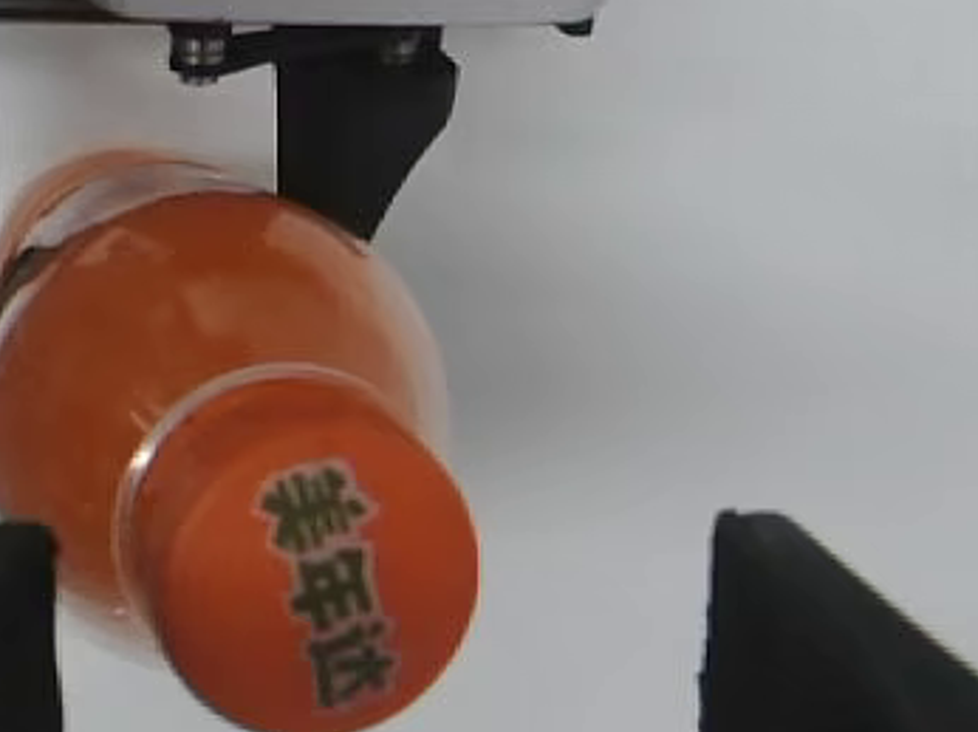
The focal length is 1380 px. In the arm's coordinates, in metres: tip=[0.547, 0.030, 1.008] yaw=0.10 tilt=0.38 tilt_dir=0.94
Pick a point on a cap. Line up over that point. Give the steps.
Cap: pixel (323, 592)
Spot straight below the gripper: (394, 629)
Error right in the picture ≈ -0.007 m
Error up in the picture ≈ 0.005 m
Picture right, in the arm's axes = (cos(yaw), sin(yaw)) = (cos(0.10), sin(0.10)) = (0.995, 0.100)
Picture up, in the arm's axes = (-sin(yaw), cos(yaw)) = (-0.100, 0.995)
Move = error right × picture right + error up × picture up = -0.007 × (0.995, 0.100) + 0.005 × (-0.100, 0.995) = (-0.007, 0.004) m
Target = tip + move = (0.547, 0.030) + (-0.007, 0.004) = (0.540, 0.034) m
Length of the move = √((-0.007)² + 0.004²) = 0.008 m
Lined up before the move (within 0.02 m)? 0.008 < 0.02, so yes
